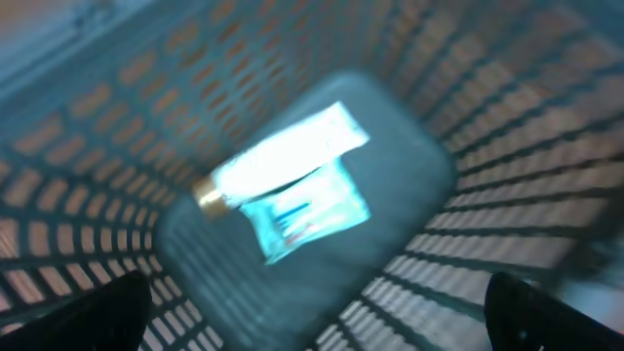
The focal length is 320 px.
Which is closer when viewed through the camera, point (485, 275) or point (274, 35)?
point (485, 275)

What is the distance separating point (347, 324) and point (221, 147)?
0.781 feet

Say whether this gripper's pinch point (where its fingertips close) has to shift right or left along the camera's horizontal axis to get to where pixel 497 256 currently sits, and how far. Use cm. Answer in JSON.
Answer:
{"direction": "right", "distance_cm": 13.6}

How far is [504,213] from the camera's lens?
27.1cm

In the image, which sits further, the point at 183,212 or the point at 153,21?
the point at 183,212

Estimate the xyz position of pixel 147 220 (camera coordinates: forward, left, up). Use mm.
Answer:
(355, 187, -50)

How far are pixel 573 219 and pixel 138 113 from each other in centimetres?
30.9

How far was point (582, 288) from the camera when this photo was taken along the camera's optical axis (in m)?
0.161

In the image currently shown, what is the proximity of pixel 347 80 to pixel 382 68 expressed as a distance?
5.5cm

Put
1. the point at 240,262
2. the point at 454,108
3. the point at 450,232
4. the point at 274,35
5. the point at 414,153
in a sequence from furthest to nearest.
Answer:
1. the point at 414,153
2. the point at 240,262
3. the point at 454,108
4. the point at 450,232
5. the point at 274,35

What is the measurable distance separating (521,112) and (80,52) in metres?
0.347

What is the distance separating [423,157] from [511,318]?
1.200ft

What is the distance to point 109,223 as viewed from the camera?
295 millimetres

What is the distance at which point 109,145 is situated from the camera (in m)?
0.240

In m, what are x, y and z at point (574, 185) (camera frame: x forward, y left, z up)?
(0.223, -0.187, -0.006)

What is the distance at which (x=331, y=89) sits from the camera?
0.436 metres

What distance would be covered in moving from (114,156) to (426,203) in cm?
34.6

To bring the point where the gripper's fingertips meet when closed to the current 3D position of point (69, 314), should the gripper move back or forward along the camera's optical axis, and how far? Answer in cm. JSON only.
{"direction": "back", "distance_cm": 2.9}

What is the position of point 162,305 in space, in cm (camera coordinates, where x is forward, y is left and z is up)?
(30.7, 14.8, -12.6)

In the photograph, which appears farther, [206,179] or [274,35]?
[206,179]

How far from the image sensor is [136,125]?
0.803ft

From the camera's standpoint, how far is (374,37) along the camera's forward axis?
37.0 cm

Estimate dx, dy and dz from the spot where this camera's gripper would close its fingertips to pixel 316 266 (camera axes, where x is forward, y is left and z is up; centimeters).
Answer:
(28.9, -0.5, -7.5)

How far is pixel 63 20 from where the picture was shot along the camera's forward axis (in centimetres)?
16.4

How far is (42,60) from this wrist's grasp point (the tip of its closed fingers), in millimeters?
184

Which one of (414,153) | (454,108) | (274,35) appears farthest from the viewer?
(414,153)

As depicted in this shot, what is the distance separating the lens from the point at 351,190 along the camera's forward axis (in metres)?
0.391
